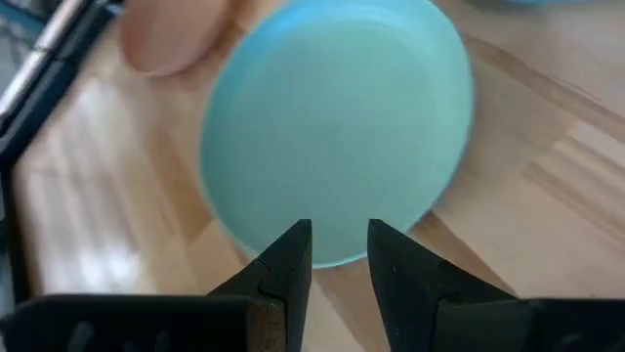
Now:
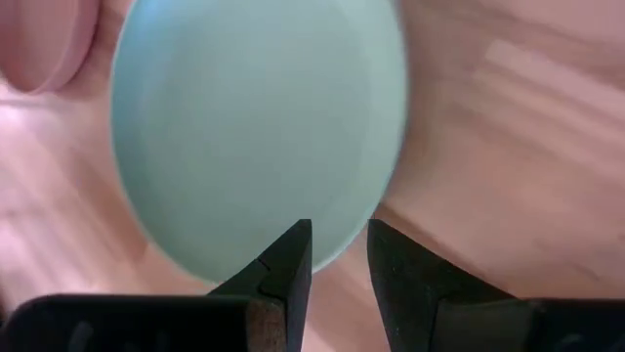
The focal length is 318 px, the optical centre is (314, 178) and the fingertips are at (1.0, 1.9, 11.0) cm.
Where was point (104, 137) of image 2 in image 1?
[195, 122]
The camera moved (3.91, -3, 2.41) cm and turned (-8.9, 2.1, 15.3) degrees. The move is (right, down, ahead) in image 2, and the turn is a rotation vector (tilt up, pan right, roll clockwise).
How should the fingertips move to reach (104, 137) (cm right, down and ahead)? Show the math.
Same point in image 1: (195, 122)
Lens distortion: small
Without the rotation = (195, 122) rotated by (8.9, -2.1, -15.3) degrees = (160, 106)
Disparity in x = 160 − 104 = 56 px
Pixels from centre = 160 − 314 = -154 px
Depth = (focal length × move right − pixels from centre × move ahead) ÷ disparity = (318 × 3.91 − (-154) × 2.41) ÷ 56 = (1243.38 − (-371.14)) ÷ 56 = 1614.52 ÷ 56 = 28.8 cm
Right of the camera ≈ -19.3 cm
Down from the camera ≈ -3.8 cm
From the fingertips = (right, down, depth) − fingertips = (-19.3, -3.8, 28.8) − (1.0, 1.9, 11.0) = (-20.3, -5.7, 17.8) cm
Would the fingertips close on that exact spot? no
